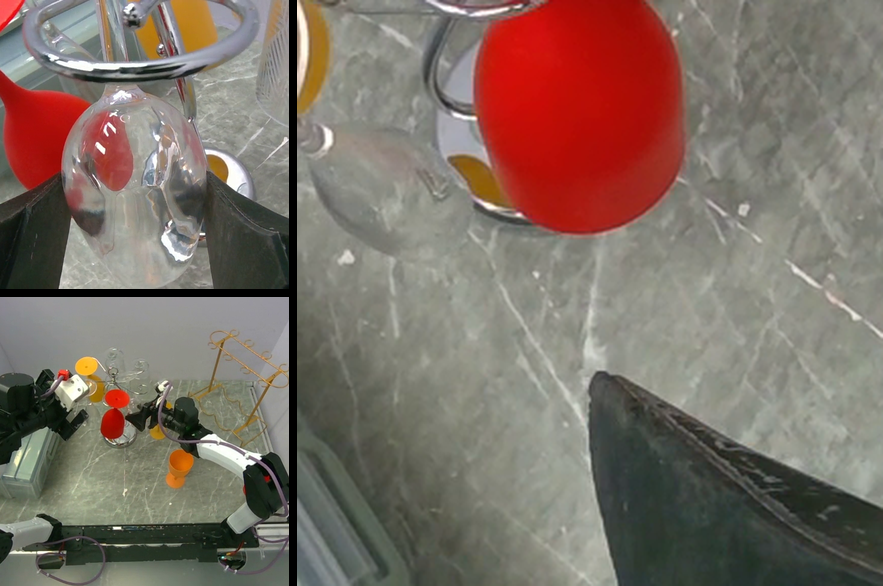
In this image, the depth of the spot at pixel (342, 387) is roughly 0.581 meters.
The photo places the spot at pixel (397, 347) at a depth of 0.578 meters.
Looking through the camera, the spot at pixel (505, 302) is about 0.569 meters away.
